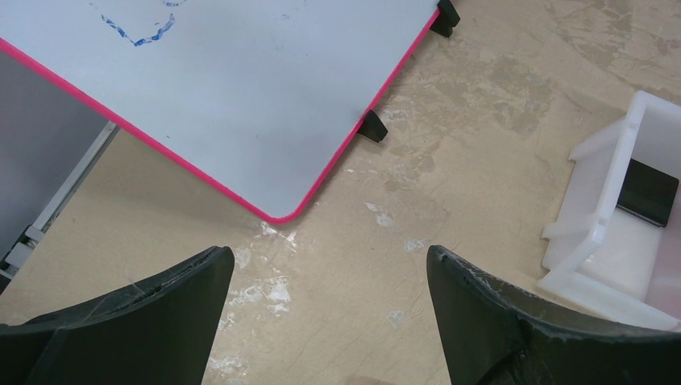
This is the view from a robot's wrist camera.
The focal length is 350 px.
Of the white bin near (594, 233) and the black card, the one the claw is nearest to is the white bin.
